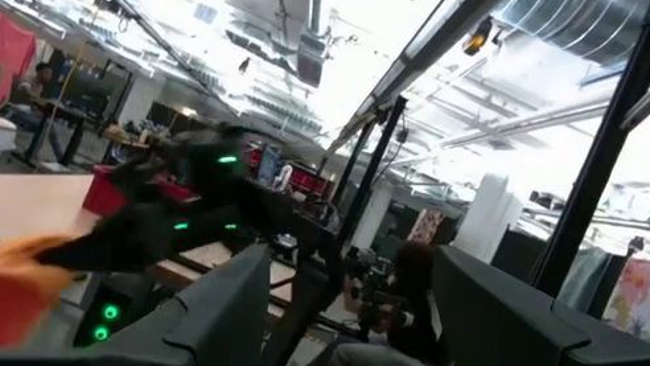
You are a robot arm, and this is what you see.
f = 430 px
What's the z-distance of the spot at pixel [161, 241] from the camera?
[A] 0.13 m
[B] 0.38 m
[C] 0.19 m
[D] 0.27 m
B
i need the depth for the spot at pixel [546, 112]
[A] 4.23 m
[B] 7.12 m
A
From the camera, how far is the spot at pixel [283, 295]?
[A] 1.85 m
[B] 0.21 m
[C] 0.43 m
[D] 0.89 m
A
